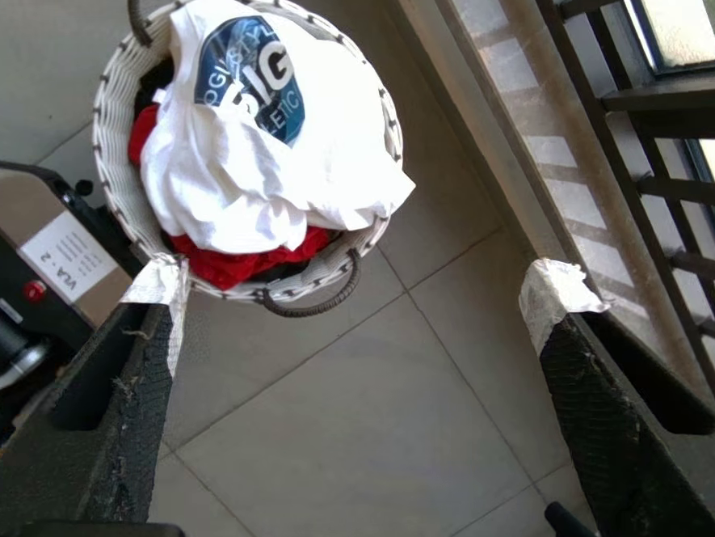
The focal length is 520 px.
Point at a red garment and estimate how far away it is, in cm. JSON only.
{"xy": [146, 118], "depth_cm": 67.0}
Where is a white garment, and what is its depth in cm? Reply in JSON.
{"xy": [268, 160], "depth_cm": 55.2}
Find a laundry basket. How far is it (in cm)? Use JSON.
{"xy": [142, 51], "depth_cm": 63.8}
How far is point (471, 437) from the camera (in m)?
1.260
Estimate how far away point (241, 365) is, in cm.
117.3
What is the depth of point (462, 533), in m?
1.350
